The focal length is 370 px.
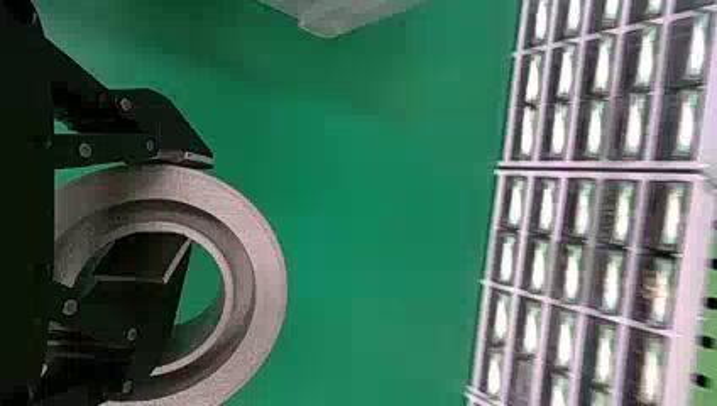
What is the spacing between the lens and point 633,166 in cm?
40.6

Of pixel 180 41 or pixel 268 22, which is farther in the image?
pixel 268 22

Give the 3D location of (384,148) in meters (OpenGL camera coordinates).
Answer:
(0.026, 0.062, -0.388)

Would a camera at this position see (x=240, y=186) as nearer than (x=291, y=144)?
Yes

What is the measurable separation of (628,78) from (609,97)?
0.03 meters

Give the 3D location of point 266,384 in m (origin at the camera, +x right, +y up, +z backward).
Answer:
(-0.084, -0.159, -0.323)

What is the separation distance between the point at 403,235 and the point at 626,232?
0.25 meters

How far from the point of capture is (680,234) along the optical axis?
36.6 centimetres

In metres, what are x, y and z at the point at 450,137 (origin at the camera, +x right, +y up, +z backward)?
(0.113, 0.086, -0.458)

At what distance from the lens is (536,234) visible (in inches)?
18.78

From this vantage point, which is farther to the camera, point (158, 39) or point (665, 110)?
point (665, 110)

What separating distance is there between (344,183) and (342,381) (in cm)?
20.7

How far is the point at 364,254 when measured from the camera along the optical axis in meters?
0.38

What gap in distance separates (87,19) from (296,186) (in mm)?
181

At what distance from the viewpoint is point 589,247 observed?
16.84 inches

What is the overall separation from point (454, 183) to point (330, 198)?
19.4cm

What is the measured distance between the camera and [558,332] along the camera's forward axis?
17.63 inches

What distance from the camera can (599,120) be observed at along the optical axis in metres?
0.43

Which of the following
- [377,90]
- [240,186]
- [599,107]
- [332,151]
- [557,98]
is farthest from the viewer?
[557,98]

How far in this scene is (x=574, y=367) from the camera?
432mm

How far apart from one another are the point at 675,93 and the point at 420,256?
32.3cm

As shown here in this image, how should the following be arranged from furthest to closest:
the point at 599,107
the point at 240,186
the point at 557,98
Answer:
the point at 557,98
the point at 599,107
the point at 240,186

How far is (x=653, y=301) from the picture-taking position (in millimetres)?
379
